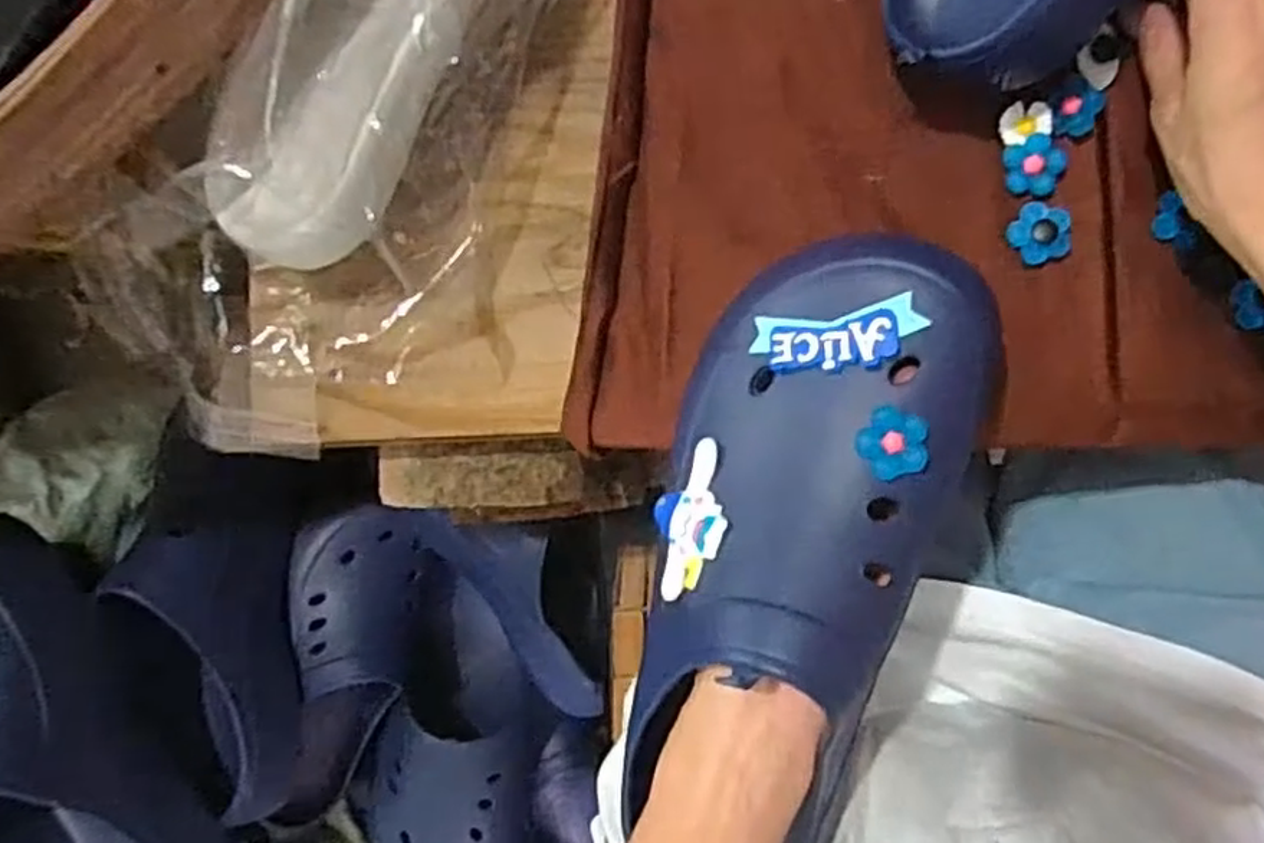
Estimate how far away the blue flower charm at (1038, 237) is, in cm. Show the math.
Edges: (1004, 233), (1071, 233)
Actual size ≈ 2.7 cm
Size in pixels = 1071 - 1004 = 67 px
Focal length ≈ 910 px
Distance from the camera = focal length * actual size / size in pixels = 910 * 2.7 / 67 = 36.7 cm
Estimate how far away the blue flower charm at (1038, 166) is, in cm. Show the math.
Edges: (1001, 161), (1067, 161)
Actual size ≈ 2.7 cm
Size in pixels = 1067 - 1001 = 66 px
Distance from the camera = focal length * actual size / size in pixels = 910 * 2.7 / 66 = 37.2 cm
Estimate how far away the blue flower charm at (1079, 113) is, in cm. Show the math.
Edges: (1084, 80), (1056, 136)
Actual size ≈ 2.6 cm
Size in pixels = sqrt((1084 - 1056)^2 + (136 - 80)^2) = 63 px
Distance from the camera = focal length * actual size / size in pixels = 910 * 2.6 / 63 = 37.6 cm
